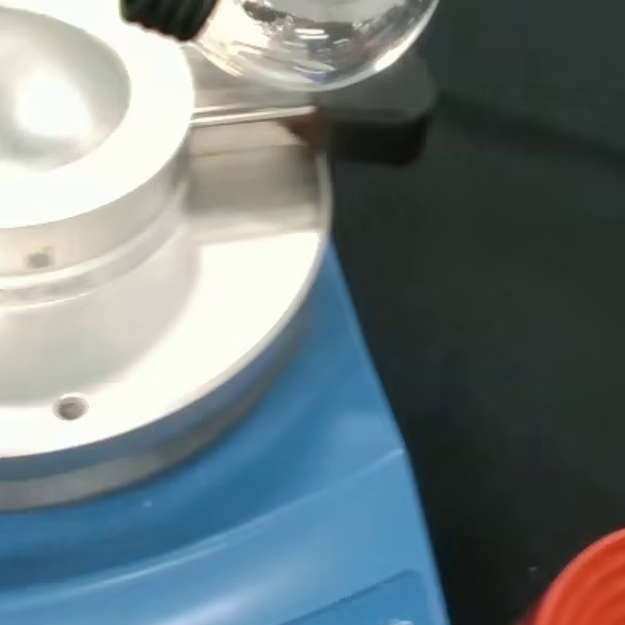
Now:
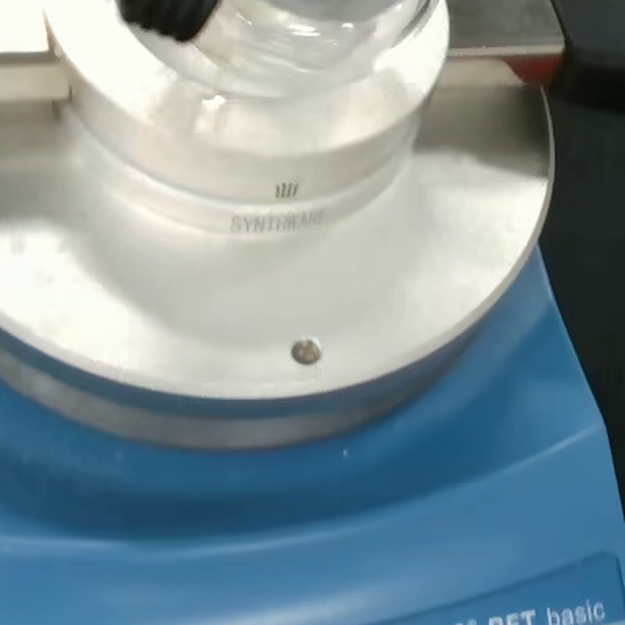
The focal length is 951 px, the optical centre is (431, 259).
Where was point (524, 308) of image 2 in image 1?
[331, 350]
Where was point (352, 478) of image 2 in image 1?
[150, 527]
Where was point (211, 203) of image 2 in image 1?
out of view
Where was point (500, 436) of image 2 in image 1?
[301, 472]
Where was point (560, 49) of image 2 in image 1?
[309, 110]
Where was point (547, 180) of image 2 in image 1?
[321, 229]
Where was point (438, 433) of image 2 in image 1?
[239, 476]
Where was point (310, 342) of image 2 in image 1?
[76, 399]
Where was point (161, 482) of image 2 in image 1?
out of view
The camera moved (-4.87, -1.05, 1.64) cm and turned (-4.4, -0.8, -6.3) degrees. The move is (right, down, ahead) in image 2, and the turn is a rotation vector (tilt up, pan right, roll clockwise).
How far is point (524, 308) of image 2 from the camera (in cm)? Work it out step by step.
Same point in image 1: (331, 350)
Lens distortion: small
Without the rotation = (331, 350) rotated by (4.4, 0.8, 6.3) degrees = (339, 266)
Disparity in x = 339 - 524 = -185 px
Pixels from centre = 339 - 431 = -92 px
Depth = (focal length * move right - pixels from centre * move ahead) / disparity = (951 * (-4.87) - (-92) * 1.64) / (-185) = (-4631.37 - (-150.88)) / (-185) = -4480.49 / (-185) = 24.2 cm
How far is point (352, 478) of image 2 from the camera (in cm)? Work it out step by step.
Same point in image 1: (150, 527)
Lens distortion: small
Without the rotation = (150, 527) rotated by (4.4, 0.8, 6.3) degrees = (146, 418)
Disparity in x = 146 - 352 = -206 px
Pixels from centre = 146 - 431 = -285 px
Depth = (focal length * move right - pixels from centre * move ahead) / disparity = (951 * (-4.87) - (-285) * 1.64) / (-206) = (-4631.37 - (-467.4)) / (-206) = -4163.97 / (-206) = 20.2 cm
